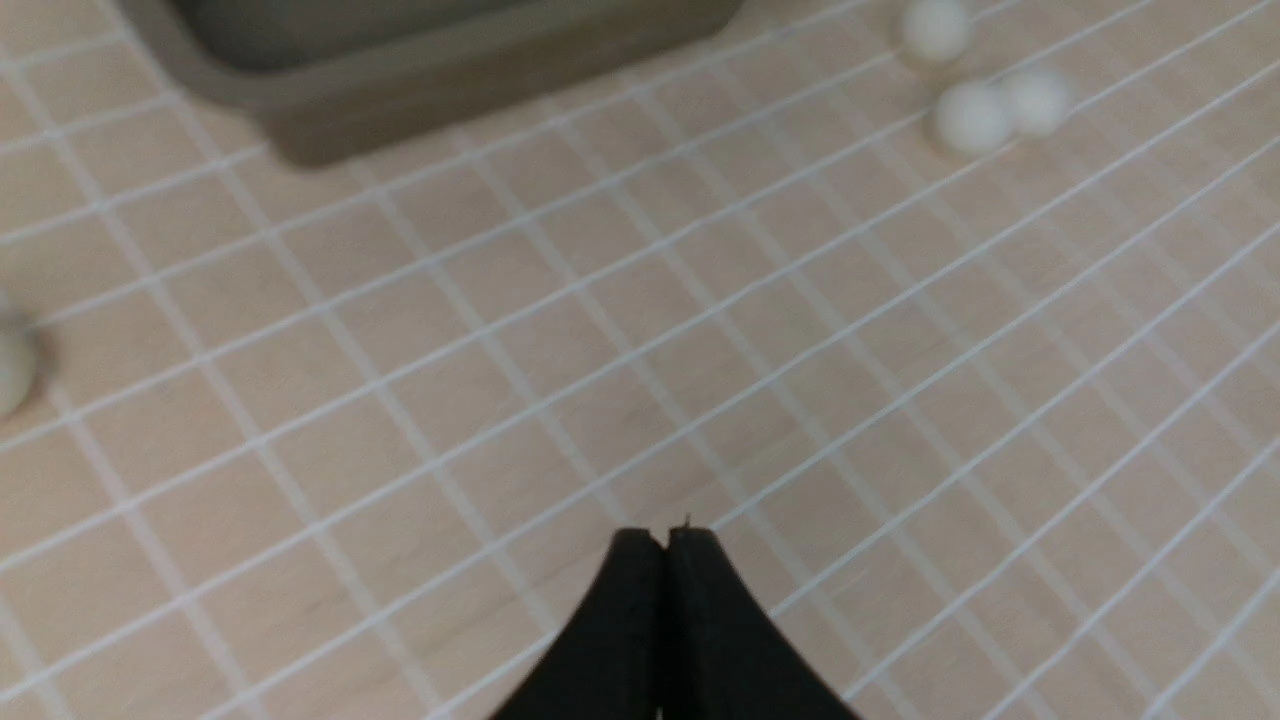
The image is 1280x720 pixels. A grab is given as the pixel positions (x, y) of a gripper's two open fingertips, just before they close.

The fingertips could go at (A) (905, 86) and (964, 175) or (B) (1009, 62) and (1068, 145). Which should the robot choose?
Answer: B

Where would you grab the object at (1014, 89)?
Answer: [[927, 110], [1074, 115]]

